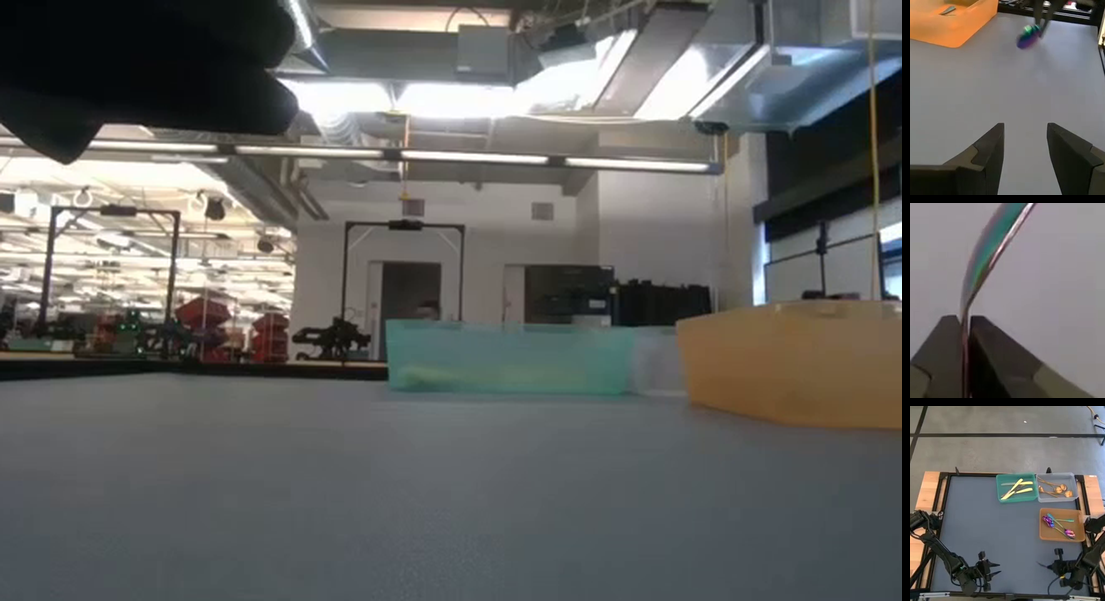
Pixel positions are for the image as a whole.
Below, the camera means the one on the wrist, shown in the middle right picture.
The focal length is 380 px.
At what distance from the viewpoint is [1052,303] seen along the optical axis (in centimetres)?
17.7

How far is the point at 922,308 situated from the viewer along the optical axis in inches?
6.32

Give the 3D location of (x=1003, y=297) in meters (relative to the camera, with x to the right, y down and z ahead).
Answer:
(-0.003, -0.001, 0.172)

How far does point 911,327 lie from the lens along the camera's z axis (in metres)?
0.157

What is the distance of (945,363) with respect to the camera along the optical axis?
76 millimetres

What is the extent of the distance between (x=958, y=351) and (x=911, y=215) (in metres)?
0.109

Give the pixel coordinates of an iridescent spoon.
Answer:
(1013,213)

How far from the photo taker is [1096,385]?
0.170 meters

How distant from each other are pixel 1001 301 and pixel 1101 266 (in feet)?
0.172

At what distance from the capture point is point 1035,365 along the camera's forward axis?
0.257 feet

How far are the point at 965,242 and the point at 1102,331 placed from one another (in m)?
0.072

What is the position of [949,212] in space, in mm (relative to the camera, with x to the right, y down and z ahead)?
(-28, -42, 178)

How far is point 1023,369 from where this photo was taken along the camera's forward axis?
3.02 inches

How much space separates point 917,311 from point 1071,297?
0.070m

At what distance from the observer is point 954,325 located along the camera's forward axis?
0.324 feet
